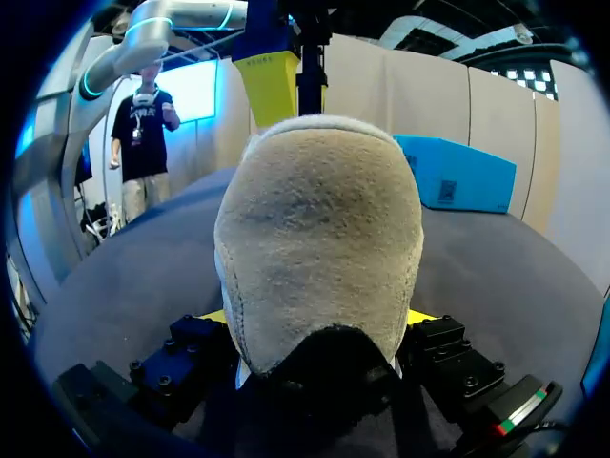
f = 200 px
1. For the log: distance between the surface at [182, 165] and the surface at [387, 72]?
2207 millimeters
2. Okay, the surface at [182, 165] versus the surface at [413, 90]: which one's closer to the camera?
the surface at [413, 90]
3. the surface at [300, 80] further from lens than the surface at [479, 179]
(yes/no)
no
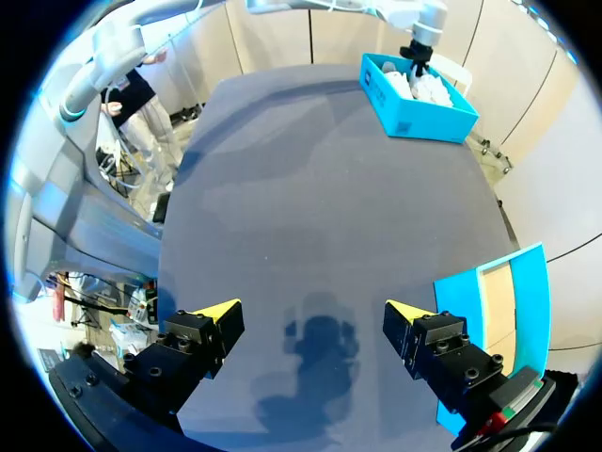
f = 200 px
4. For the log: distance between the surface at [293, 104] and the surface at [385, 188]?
420 millimeters
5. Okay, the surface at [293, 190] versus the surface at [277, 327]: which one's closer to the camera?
the surface at [277, 327]
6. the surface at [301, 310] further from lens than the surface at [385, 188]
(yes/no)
no
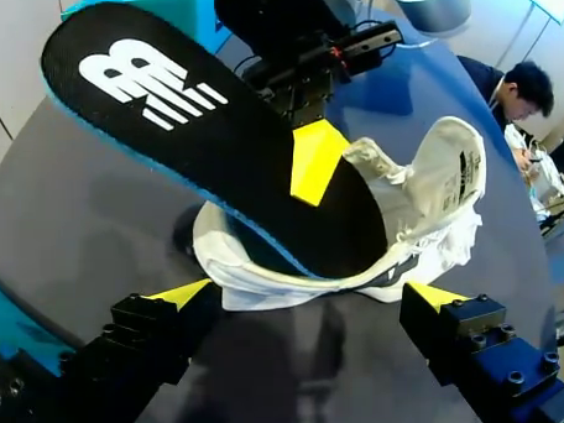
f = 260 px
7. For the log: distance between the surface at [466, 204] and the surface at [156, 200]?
275 millimeters
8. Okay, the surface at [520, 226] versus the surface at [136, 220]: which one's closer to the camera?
the surface at [136, 220]
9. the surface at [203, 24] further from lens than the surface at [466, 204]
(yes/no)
yes
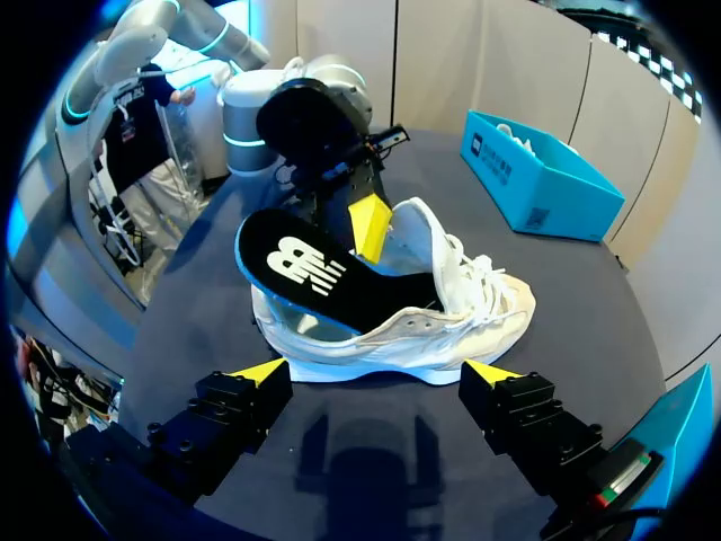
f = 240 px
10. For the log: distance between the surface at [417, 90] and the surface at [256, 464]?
1783 millimeters
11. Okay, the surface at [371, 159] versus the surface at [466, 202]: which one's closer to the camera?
the surface at [371, 159]
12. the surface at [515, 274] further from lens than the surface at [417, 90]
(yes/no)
no
